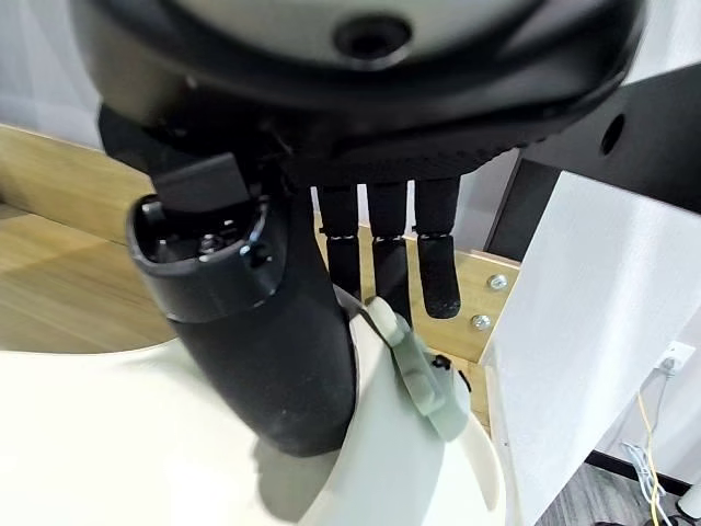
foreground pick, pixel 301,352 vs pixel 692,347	pixel 301,352
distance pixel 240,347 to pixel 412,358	5cm
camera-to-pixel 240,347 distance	6cm
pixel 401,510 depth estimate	9cm
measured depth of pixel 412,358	10cm
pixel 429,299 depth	17cm
